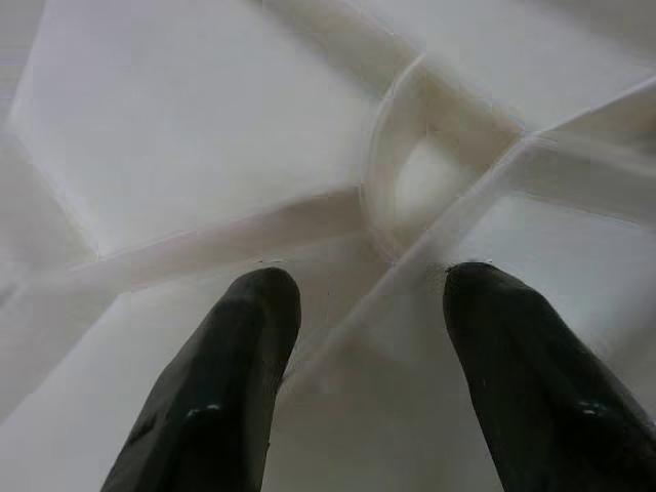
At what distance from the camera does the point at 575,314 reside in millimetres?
99

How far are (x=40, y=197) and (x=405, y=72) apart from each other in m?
0.125

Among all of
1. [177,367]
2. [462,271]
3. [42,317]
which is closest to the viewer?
[177,367]

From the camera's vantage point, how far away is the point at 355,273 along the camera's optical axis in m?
0.108

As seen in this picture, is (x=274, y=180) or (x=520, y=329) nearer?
(x=520, y=329)

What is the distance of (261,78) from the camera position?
0.127 m

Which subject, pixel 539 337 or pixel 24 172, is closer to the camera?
pixel 539 337

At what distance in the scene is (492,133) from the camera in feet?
0.333

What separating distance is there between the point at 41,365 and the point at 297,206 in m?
0.099

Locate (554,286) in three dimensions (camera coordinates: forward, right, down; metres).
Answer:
(0.101, 0.053, 0.010)

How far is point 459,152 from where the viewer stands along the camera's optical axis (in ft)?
0.350

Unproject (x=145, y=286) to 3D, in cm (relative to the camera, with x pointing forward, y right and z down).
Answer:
(12.5, -5.7, 1.2)

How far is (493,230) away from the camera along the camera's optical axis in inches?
4.12

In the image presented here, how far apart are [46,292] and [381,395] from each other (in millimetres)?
111

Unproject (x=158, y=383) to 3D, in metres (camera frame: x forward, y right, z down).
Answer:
(0.066, -0.028, 0.022)

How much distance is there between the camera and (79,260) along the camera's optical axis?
0.132 metres

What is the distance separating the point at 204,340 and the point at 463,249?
0.067m

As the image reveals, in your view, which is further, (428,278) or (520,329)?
(428,278)

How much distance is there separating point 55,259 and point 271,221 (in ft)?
0.247

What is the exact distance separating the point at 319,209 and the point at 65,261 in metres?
0.086

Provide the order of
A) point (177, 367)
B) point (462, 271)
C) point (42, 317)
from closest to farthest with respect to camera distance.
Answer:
point (177, 367) → point (462, 271) → point (42, 317)

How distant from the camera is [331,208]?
4.41 inches

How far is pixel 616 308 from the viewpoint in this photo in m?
0.097
